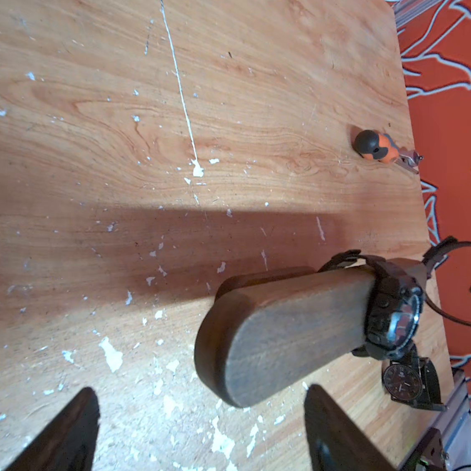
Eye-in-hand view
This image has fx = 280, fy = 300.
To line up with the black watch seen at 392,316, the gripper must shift right.
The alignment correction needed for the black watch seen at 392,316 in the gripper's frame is 13 cm to the right and 4 cm down.
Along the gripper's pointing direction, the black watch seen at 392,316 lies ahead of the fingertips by 8 cm.
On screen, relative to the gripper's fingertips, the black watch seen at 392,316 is higher.
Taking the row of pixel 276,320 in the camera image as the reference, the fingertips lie below it.
